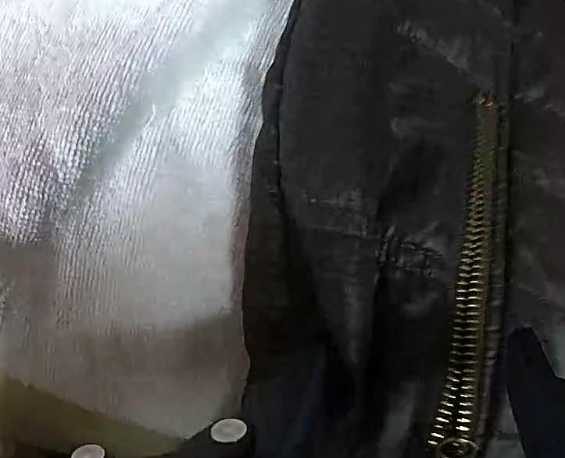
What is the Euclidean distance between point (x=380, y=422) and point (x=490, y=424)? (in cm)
3 centimeters
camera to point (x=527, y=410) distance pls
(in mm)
81 millimeters
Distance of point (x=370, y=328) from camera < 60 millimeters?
nope
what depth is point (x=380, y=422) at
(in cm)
12 centimeters
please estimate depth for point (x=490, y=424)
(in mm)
117 millimeters
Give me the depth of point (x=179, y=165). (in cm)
14 centimeters
